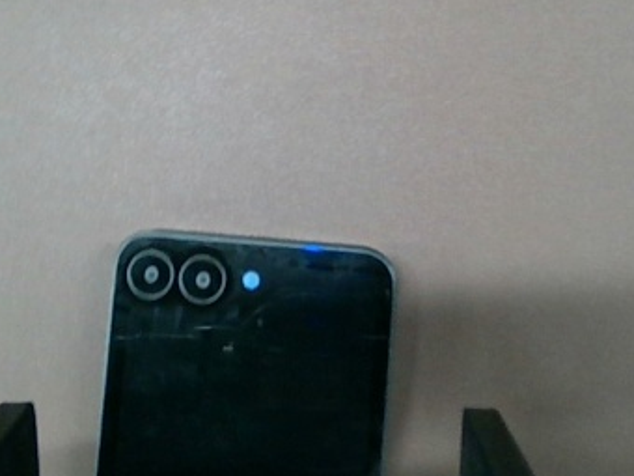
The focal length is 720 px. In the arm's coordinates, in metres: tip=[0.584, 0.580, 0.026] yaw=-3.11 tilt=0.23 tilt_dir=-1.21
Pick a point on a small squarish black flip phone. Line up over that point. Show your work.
Small squarish black flip phone: at (241, 420)
Going straight down, the gripper lands at: (265, 408)
Error right in the image ≈ -0.006 m
Error up in the image ≈ -0.003 m
Image right, in the arm's axes = (cos(yaw), sin(yaw)) = (cos(-3.11), sin(-3.11)) = (-1.000, -0.032)
Image up, in the arm's axes = (-sin(yaw), cos(yaw)) = (0.032, -1.000)
Move = error right * image right + error up * image up = -0.006 * (-1.000, -0.032) + (-0.003) * (0.032, -1.000) = (0.006, 0.003) m
Goal = tip + move = (0.584, 0.580) + (0.006, 0.003) = (0.590, 0.583) m
Distance to move = sqrt(0.006^2 + 0.003^2) = 0.007 m
Lined up before the move (within 0.02 m)? 0.007 < 0.02, so yes
